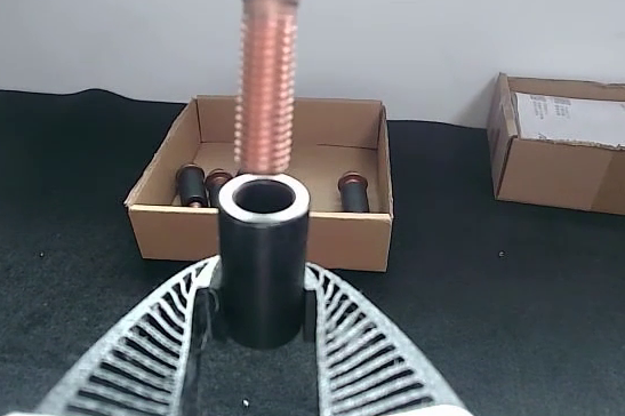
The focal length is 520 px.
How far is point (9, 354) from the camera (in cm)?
27.4
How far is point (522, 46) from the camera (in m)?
0.410
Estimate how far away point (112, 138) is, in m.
0.468
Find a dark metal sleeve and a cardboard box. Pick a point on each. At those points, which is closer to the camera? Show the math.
Dark metal sleeve: pixel (263, 201), depth ≈ 10.9 cm
Cardboard box: pixel (568, 150), depth ≈ 33.5 cm
Compare the depths: 10.9 < 33.5
Closer to the camera: dark metal sleeve
